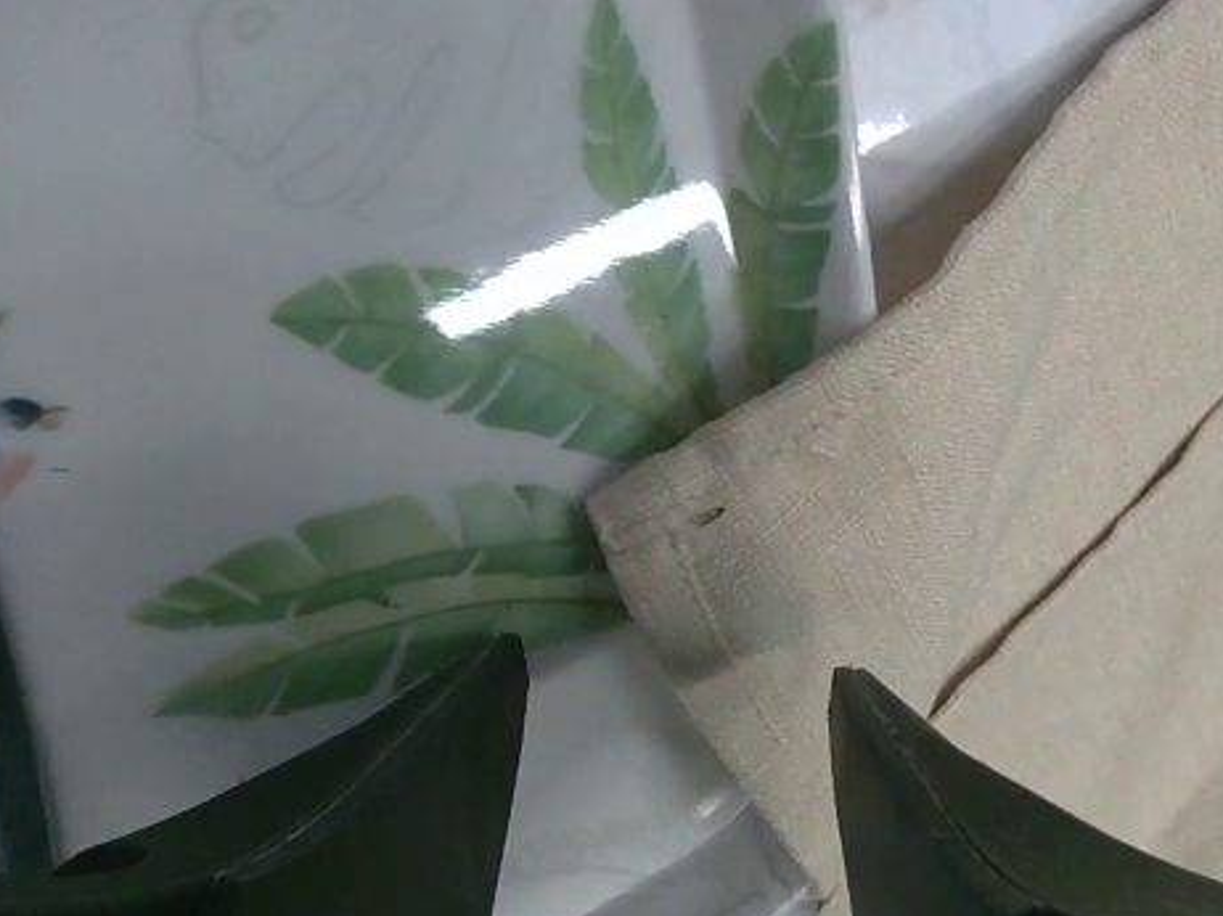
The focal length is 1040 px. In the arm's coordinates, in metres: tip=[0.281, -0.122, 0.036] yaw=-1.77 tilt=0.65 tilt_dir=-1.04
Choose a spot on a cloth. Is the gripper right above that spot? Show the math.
Cloth: pixel (1160, 496)
Spot straight below the gripper: (606, 638)
Gap right in the image ≈ 0.134 m
Gap up in the image ≈ -0.005 m (as if seen from straight overhead; perspective puts the point's pixel above the landing spot)
Image right, in the arm's axes = (cos(yaw), sin(yaw)) = (cos(-1.77), sin(-1.77)) = (-0.198, -0.980)
Image up, in the arm's axes = (-sin(yaw), cos(yaw)) = (0.980, -0.198)
Move = gap right × image right + gap up × image up = 0.134 × (-0.198, -0.980) + (-0.005) × (0.980, -0.198) = (-0.031, -0.130) m
Target = tip + move = (0.281, -0.122) + (-0.031, -0.130) = (0.250, -0.252) m
Length of the move = √((-0.031)² + (-0.130)²) = 0.134 m
Lined up (within 0.02 m)? 0.134 ≥ 0.02, so no
